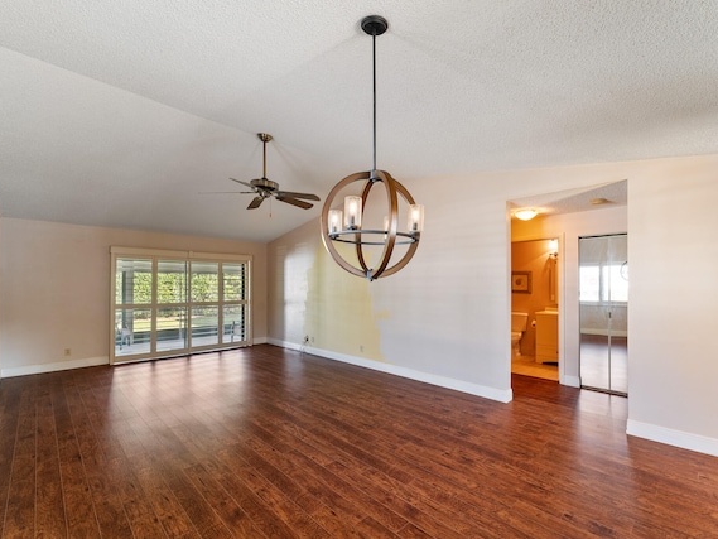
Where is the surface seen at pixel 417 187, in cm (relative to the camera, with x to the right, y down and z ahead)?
(87, -121, 517)

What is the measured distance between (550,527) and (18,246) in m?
7.51

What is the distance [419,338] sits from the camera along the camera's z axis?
5.12 m

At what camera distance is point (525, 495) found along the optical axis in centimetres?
234

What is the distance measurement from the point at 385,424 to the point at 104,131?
405cm

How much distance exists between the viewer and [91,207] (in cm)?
554

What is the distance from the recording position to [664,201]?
3070 mm

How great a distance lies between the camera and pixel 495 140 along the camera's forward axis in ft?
10.4

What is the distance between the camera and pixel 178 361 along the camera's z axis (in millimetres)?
6607

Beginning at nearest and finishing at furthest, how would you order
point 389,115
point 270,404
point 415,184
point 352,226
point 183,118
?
point 352,226
point 389,115
point 183,118
point 270,404
point 415,184

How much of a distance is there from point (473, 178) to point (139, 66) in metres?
3.62

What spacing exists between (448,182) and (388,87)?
8.37ft

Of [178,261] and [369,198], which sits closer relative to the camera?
[369,198]

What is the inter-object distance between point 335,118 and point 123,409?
3905 millimetres

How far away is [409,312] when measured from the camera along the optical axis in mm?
5263

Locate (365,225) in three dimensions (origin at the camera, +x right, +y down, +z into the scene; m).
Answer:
(0.13, -0.76, 6.10)

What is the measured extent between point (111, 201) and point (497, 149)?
5.36 m

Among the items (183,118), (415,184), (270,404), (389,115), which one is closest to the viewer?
(389,115)

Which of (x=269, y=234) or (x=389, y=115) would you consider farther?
(x=269, y=234)

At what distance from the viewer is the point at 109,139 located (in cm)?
378

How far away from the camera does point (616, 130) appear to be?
8.70 ft

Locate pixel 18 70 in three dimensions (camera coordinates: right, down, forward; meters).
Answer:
(-2.47, -1.45, 2.70)

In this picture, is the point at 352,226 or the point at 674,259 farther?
the point at 674,259
